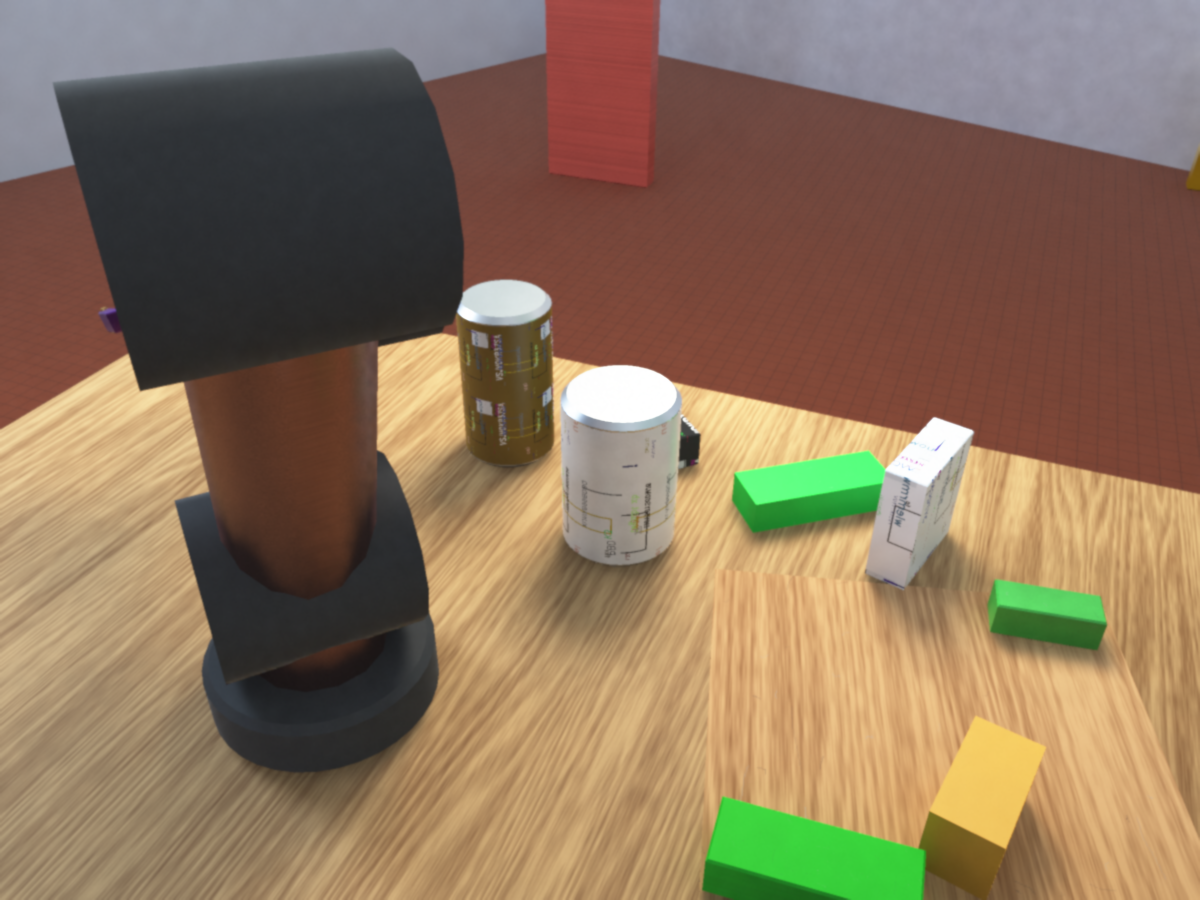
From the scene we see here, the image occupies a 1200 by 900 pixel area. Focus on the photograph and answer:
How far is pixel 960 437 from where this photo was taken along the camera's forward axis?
2.065ft

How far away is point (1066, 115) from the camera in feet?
11.039

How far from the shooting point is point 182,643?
23.29 inches

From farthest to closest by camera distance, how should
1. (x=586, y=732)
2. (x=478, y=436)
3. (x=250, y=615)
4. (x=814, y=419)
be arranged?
(x=814, y=419) > (x=478, y=436) > (x=586, y=732) > (x=250, y=615)

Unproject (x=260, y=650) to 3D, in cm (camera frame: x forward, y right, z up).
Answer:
(47.2, -15.8, -9.3)

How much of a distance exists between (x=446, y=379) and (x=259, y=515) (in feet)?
1.458

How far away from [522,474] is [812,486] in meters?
0.206

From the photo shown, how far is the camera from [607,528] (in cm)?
62.9

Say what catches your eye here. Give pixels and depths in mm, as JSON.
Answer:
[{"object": "block", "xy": [1046, 614], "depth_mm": 585}]

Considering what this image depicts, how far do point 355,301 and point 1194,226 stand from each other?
3074 millimetres

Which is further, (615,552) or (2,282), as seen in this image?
(2,282)

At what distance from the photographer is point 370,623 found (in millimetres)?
497

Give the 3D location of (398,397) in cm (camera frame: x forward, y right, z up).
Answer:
(82.2, -16.3, 4.3)

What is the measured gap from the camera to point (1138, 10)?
3100mm

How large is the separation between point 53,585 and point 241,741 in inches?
8.29

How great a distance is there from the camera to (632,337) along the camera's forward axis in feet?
7.332

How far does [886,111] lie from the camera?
370.6 cm

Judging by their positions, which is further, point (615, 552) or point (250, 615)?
point (615, 552)
